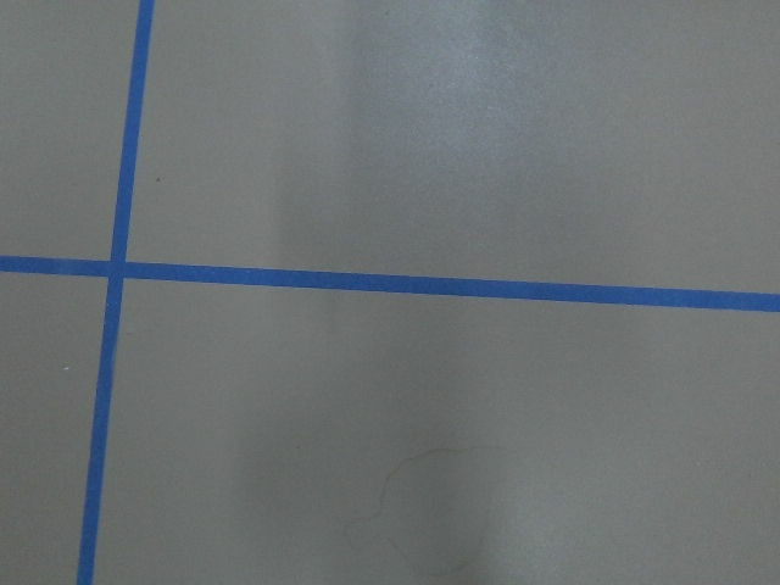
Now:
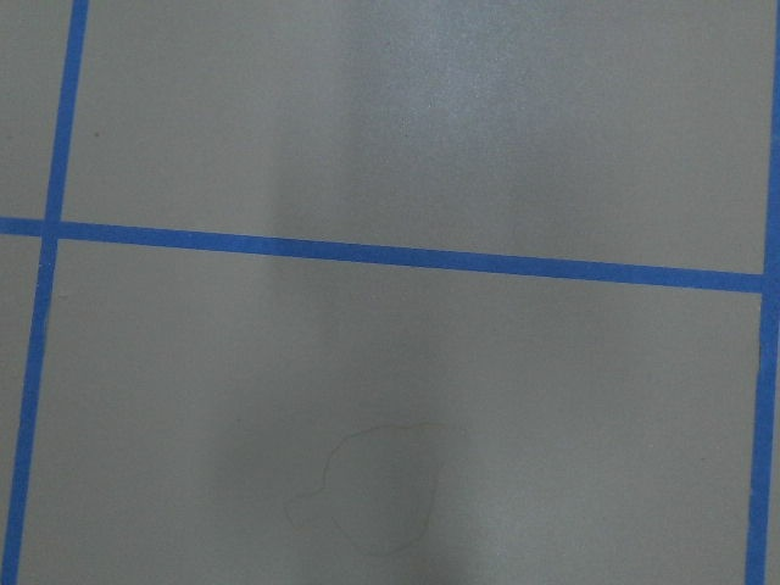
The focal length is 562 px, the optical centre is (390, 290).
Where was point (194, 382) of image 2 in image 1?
[254, 411]
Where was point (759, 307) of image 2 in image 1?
out of view
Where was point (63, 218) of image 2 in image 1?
[128, 259]
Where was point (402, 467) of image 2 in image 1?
[457, 489]
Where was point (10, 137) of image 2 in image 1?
[76, 185]
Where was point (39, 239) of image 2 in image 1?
[106, 279]
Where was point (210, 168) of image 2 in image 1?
[264, 208]
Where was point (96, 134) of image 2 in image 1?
[157, 180]
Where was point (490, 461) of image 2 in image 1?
[542, 481]
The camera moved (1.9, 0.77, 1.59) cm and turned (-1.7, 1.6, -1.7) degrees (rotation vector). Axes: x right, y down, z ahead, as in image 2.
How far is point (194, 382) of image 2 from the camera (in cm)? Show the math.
Match in image 1: (254, 411)
Lens distortion: small
Corrected for the turn = (254, 411) rotated by (1.7, -1.6, 1.7) degrees = (235, 390)
Shift in x = 235 - 194 = 41 px
Pixels from centre = 235 - 390 = -155 px
Depth = (focal length * move right - pixels from centre * move ahead) / shift = (562 * 1.9 - (-155) * 1.59) / 41 = (1067.8 - (-246.45)) / 41 = 1314.25 / 41 = 32.1 cm
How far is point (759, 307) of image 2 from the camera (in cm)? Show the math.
Match in image 1: out of view, so can't triangulate
Depth ~ 30.1 cm
